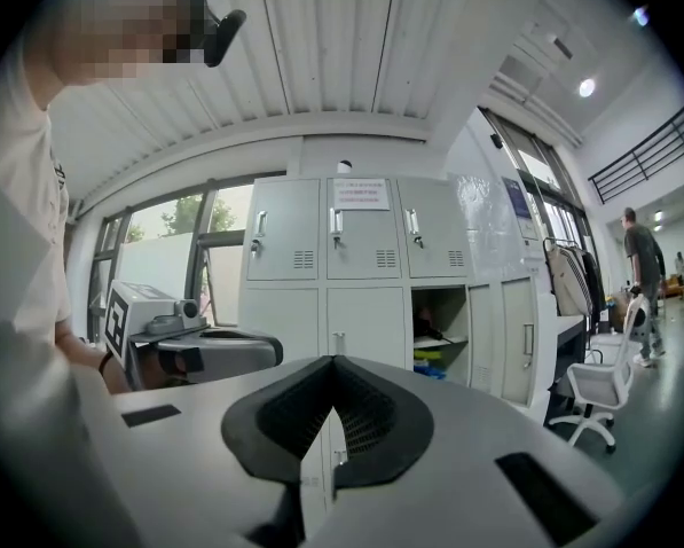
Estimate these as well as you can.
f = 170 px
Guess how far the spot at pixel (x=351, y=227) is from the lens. It's about 62.7 centimeters away.
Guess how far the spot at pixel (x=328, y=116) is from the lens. It's about 117.7 centimeters away.
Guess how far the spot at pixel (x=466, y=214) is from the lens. It's about 68.9 centimeters away.
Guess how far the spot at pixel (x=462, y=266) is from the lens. It's about 61.3 centimeters away.
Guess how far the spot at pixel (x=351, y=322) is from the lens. It's about 56.6 centimeters away.
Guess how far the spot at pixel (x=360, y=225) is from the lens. It's about 63.0 centimeters away.
